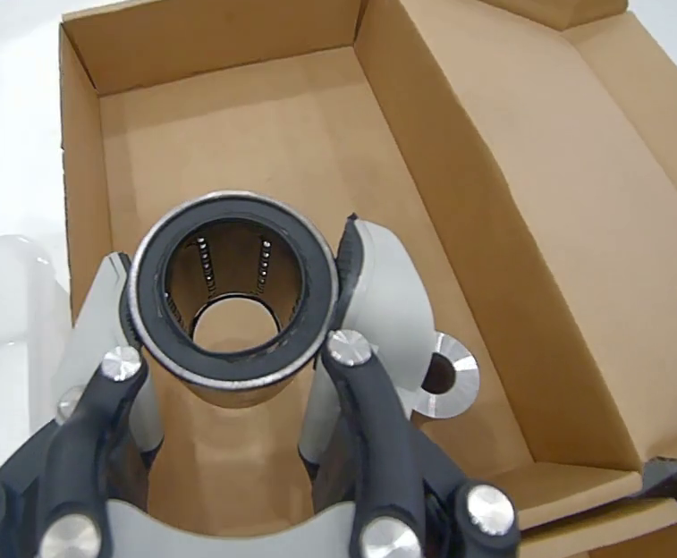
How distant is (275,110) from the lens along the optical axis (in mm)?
300

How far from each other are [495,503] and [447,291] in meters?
0.20

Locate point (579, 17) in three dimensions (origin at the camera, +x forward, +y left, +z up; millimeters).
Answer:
(380, -204, 222)

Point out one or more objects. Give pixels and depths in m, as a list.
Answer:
- small silver flanged disc [446,384]: 0.204 m
- cylindrical bearing [237,360]: 0.100 m

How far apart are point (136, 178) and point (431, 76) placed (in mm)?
198

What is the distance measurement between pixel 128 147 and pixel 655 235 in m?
0.34

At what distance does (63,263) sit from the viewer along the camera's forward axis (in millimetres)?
246

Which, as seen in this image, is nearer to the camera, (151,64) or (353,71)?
(151,64)

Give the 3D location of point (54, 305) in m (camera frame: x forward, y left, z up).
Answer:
(0.146, 0.109, -0.011)

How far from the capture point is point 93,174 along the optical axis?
237 mm

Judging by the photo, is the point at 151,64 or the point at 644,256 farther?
the point at 151,64

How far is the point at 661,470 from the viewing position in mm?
182

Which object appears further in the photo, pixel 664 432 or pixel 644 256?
pixel 644 256

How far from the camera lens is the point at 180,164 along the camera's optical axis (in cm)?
27.6

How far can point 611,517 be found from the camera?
176 millimetres

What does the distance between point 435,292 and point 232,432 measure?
0.14 metres

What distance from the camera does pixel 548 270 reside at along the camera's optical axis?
0.21 metres

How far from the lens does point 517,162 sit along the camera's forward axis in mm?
233
